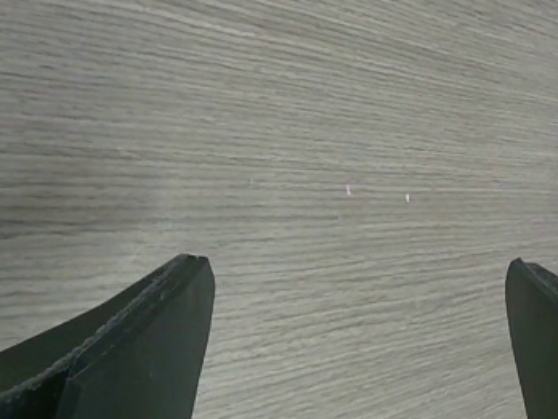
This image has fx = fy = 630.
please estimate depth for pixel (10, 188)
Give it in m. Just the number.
0.170

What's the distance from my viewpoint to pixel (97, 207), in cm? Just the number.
18.4

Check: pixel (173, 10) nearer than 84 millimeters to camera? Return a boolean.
False

